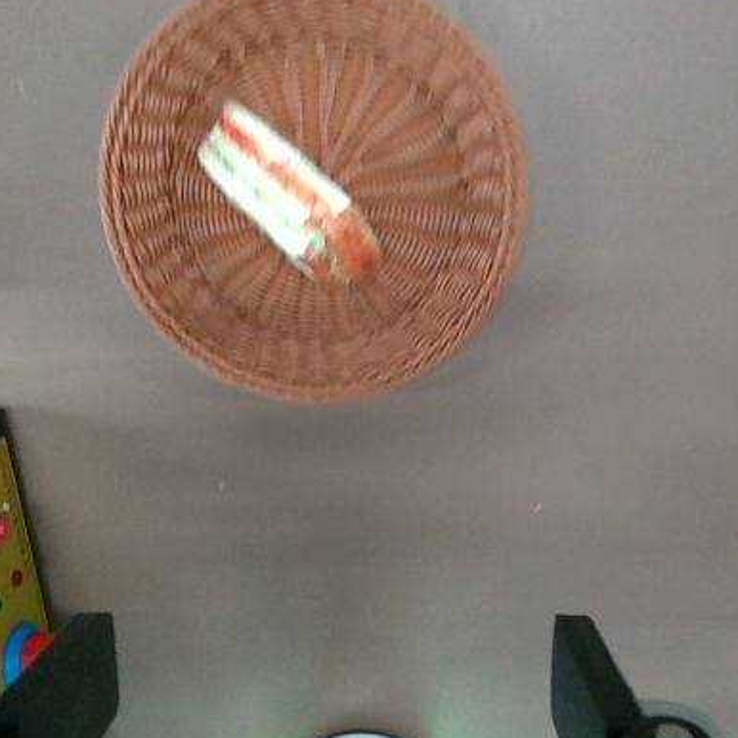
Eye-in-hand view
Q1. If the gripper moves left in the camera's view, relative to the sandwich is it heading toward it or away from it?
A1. toward it

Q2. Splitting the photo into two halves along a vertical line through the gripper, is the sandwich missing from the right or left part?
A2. right

